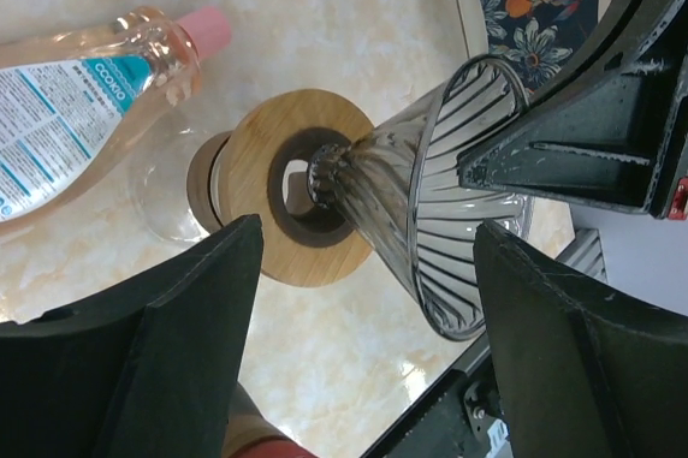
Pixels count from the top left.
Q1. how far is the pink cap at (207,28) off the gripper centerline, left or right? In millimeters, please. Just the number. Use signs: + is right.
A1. -105

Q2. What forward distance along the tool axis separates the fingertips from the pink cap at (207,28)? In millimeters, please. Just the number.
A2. 188

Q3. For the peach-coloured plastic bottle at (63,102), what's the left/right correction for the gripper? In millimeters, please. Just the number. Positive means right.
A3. -159

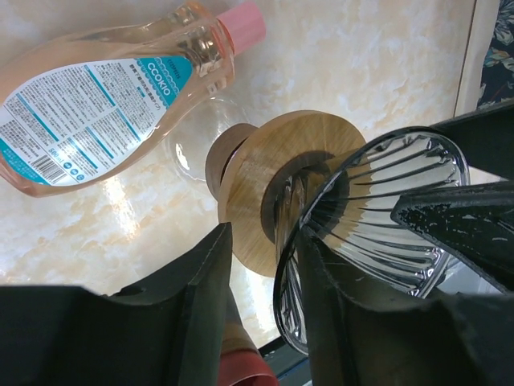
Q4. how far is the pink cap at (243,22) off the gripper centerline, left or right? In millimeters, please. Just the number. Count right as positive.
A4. -15

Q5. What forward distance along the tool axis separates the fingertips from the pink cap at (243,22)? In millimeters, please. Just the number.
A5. 160

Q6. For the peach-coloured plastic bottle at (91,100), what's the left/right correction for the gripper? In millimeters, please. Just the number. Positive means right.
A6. -105

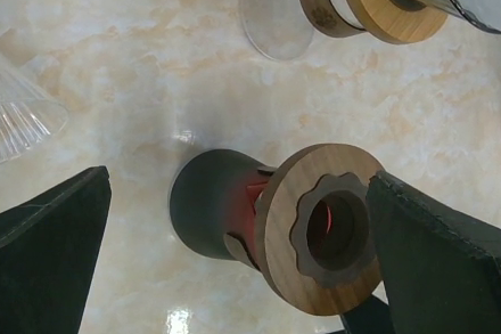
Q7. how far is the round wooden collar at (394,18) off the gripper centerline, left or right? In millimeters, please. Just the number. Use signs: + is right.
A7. 101

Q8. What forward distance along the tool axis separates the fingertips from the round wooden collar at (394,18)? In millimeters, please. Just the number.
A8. 153

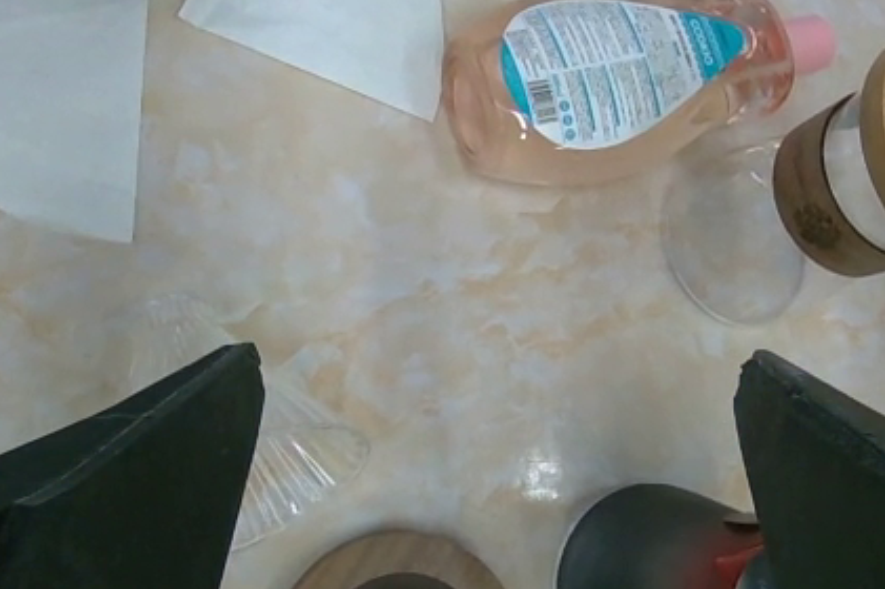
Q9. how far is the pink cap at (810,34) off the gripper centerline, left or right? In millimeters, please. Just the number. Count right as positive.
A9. 159

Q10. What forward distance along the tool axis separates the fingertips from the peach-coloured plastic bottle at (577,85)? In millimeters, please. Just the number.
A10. 202

